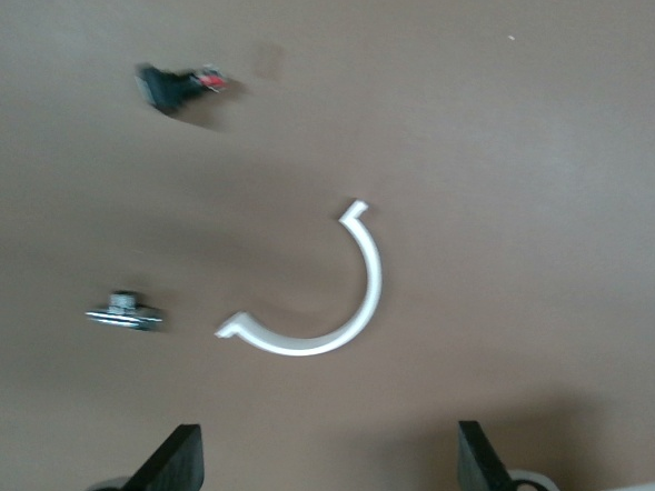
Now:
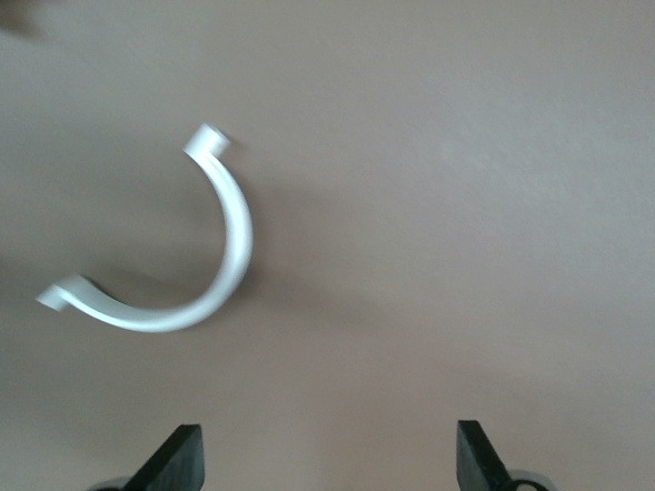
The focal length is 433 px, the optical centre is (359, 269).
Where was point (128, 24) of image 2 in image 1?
[292, 117]
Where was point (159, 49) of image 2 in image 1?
[315, 135]
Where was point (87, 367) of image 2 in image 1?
[245, 384]
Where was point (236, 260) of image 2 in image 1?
[375, 300]
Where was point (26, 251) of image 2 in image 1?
[202, 294]
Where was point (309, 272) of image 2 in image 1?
[429, 306]
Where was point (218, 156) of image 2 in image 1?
[359, 216]
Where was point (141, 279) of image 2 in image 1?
[293, 314]
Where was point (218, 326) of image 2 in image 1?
[353, 350]
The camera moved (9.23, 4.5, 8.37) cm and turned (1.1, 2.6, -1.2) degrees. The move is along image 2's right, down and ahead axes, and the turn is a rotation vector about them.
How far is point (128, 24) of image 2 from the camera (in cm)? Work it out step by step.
In image 1: (292, 117)
Lens distortion: small
Without the rotation = (292, 117) rotated by (-1.1, -2.6, 1.2) degrees = (275, 124)
Parallax in x = 275 - 128 = 147 px
Pixels from centre = 275 - 359 = -84 px
Depth = (focal length * move right - pixels from centre * move ahead) / parallax = (433 * 9.23 - (-84) * 8.37) / 147 = (3996.59 - (-703.08)) / 147 = 4699.67 / 147 = 32.0 cm
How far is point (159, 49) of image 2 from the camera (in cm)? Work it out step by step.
In image 1: (315, 135)
Lens distortion: small
Without the rotation = (315, 135) rotated by (-1.1, -2.6, 1.2) degrees = (298, 142)
Parallax in x = 298 - 159 = 139 px
Pixels from centre = 298 - 359 = -61 px
Depth = (focal length * move right - pixels from centre * move ahead) / parallax = (433 * 9.23 - (-61) * 8.37) / 139 = (3996.59 - (-510.57)) / 139 = 4507.16 / 139 = 32.4 cm
